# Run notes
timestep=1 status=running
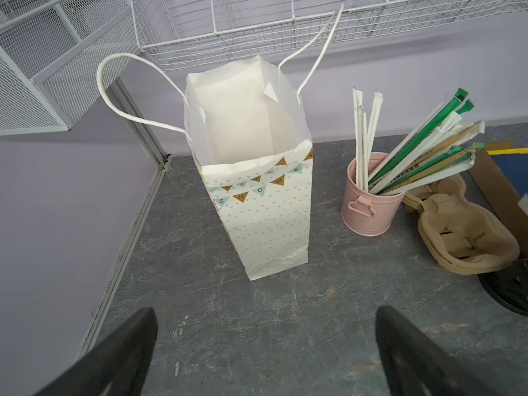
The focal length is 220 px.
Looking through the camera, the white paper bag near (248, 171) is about 21.2 cm away.
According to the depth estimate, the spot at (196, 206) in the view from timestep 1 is 53.9 cm from the camera.
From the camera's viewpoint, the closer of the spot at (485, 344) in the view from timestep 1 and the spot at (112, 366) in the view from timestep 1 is the spot at (112, 366) in the view from timestep 1.
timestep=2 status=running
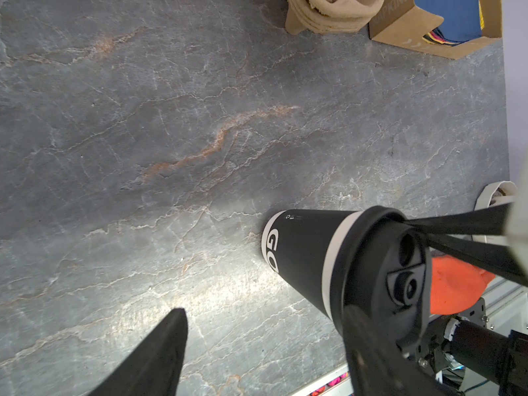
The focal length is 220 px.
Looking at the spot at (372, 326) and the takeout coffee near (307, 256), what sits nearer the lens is the spot at (372, 326).
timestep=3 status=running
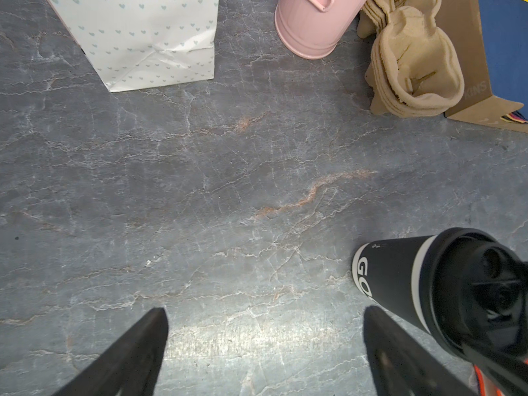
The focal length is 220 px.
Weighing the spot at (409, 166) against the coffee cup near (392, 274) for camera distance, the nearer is the coffee cup near (392, 274).
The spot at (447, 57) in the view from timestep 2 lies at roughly 36.3 cm from the camera.
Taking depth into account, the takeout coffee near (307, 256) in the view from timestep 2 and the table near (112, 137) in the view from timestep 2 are 17.9 cm apart.
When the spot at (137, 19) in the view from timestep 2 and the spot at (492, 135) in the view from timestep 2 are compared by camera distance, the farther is the spot at (492, 135) in the view from timestep 2.
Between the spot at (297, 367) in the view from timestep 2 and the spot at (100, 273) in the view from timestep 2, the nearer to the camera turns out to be the spot at (100, 273) in the view from timestep 2.
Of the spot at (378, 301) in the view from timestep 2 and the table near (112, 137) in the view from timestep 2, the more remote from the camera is the table near (112, 137) in the view from timestep 2.
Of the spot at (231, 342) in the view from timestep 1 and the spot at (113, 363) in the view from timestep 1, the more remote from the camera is the spot at (231, 342) in the view from timestep 1.
